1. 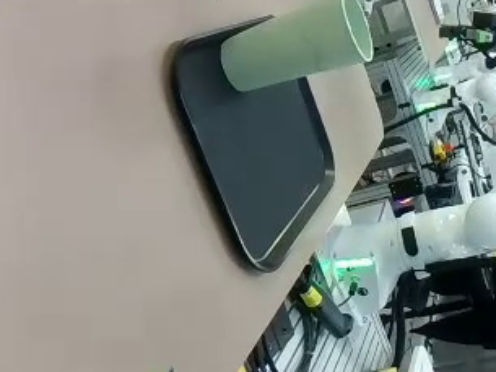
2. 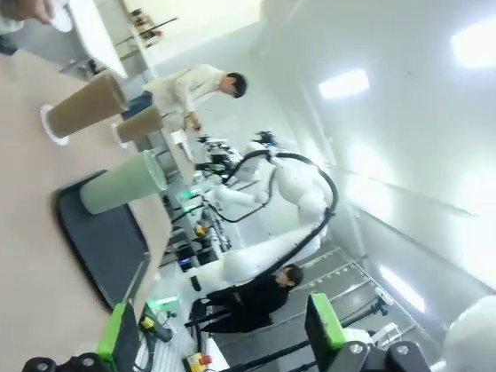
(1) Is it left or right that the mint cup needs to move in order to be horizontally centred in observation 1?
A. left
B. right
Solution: A. left
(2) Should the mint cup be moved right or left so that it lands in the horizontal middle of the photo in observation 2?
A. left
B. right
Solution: B. right
